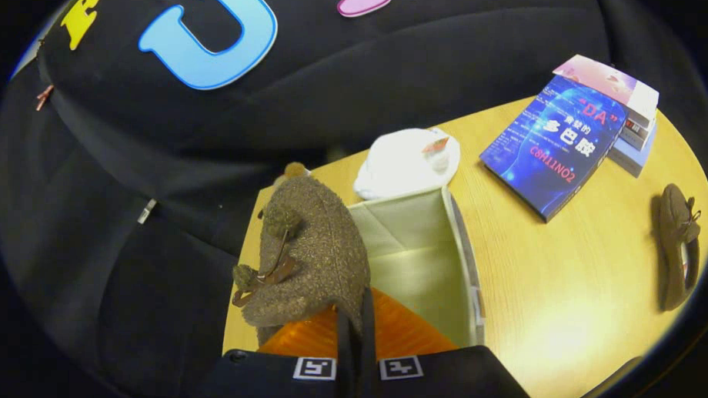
1. the depth at the white crumpled bag @ (407, 165)? (Unit: cm) Just the number.
35.1
2. The white crumpled bag @ (407, 165) and the spot at pixel (538, 75): distance? (Unit: cm) Just the number.
53.2
3. Give the depth of the wooden table @ (553, 302) relative to the camera. (Unit: cm) Just the number.
22.1
4. Looking at this photo, what's the depth of the spot at pixel (504, 72)? (Unit: cm) Just the number.
46.6
5. Find the distance between the spot at pixel (533, 148) and the camera. (Unit: cm) Just the number.
31.5
